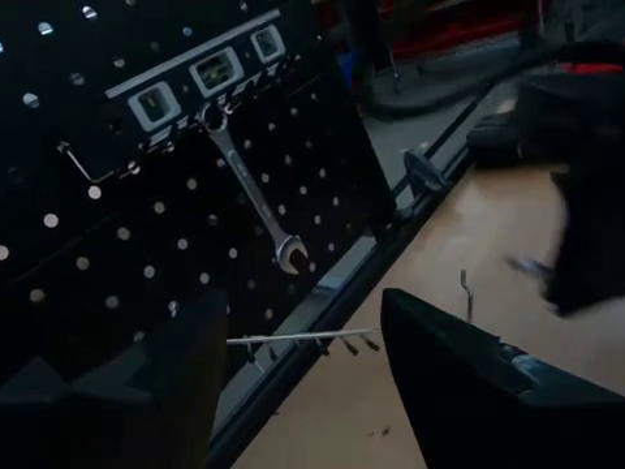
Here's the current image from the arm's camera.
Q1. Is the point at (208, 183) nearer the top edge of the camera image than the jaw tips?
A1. yes

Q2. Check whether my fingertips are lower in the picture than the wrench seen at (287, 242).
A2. yes

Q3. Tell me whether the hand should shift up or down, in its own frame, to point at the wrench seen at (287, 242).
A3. down

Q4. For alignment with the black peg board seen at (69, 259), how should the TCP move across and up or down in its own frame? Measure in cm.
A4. 14 left / 5 down

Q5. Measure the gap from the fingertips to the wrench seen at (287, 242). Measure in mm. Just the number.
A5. 264

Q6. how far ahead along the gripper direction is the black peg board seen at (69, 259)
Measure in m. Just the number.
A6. 0.14

